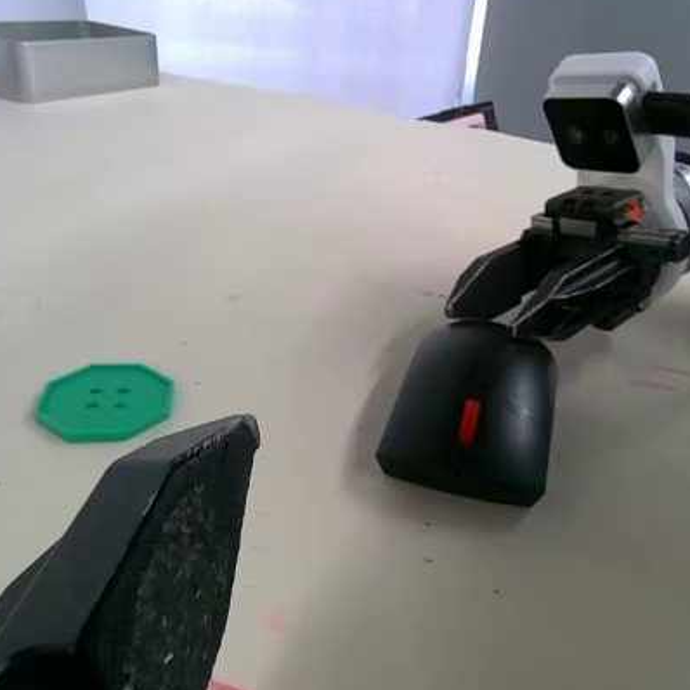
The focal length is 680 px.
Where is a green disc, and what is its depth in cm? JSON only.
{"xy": [104, 401], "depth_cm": 25.6}
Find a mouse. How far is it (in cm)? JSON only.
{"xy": [470, 422], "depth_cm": 24.2}
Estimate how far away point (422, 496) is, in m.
0.237
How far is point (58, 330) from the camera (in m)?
0.304
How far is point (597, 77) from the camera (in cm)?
30.0
